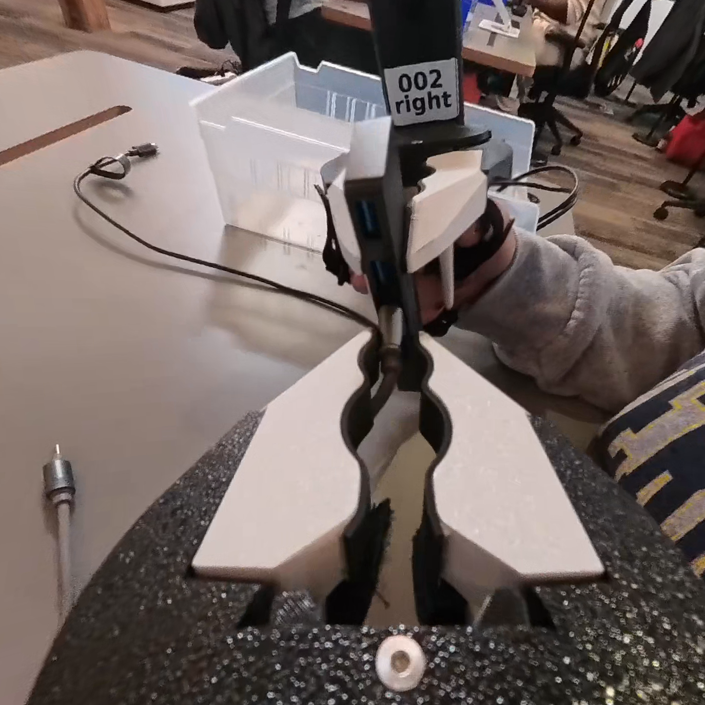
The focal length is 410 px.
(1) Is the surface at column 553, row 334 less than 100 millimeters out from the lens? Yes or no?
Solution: No.
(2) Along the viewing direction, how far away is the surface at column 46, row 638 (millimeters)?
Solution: About 184 millimeters.
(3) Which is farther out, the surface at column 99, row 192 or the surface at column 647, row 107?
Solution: The surface at column 647, row 107.
